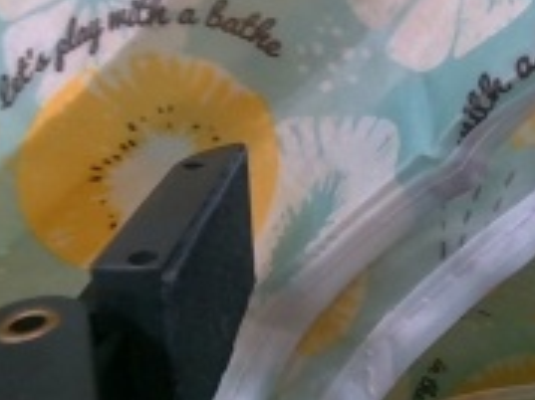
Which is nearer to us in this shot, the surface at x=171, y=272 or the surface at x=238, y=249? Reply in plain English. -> Going with the surface at x=171, y=272.
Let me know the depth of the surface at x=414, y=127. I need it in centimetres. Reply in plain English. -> About 8.2 cm from the camera.
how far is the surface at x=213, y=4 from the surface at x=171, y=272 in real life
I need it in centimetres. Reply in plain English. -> 5.0 cm
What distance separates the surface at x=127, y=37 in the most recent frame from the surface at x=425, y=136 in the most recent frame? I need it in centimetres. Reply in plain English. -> It comes to 5.0 cm.
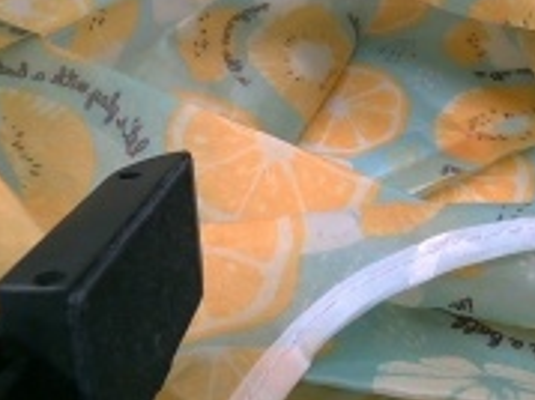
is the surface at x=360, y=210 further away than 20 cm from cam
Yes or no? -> No.
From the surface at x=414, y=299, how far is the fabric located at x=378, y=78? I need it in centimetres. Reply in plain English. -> roughly 10.7 cm
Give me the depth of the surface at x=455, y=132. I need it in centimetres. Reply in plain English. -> Approximately 19.9 cm.
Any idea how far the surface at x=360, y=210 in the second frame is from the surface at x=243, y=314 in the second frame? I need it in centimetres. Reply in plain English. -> The distance is about 3.3 cm.
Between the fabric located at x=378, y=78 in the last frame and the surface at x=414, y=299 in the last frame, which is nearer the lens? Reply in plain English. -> Going with the surface at x=414, y=299 in the last frame.
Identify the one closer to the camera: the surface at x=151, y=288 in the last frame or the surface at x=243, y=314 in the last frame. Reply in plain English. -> The surface at x=151, y=288 in the last frame, by the look of it.
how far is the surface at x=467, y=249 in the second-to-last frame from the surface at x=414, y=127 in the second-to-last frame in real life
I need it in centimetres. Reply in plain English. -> It comes to 1.8 cm.
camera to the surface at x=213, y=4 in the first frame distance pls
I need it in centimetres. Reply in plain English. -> Close to 10.1 cm.
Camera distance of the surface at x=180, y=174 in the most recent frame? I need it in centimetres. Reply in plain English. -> Maybe 8.9 cm.
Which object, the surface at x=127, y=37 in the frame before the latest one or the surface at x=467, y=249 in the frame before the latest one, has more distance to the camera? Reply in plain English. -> The surface at x=127, y=37 in the frame before the latest one, I'd say.
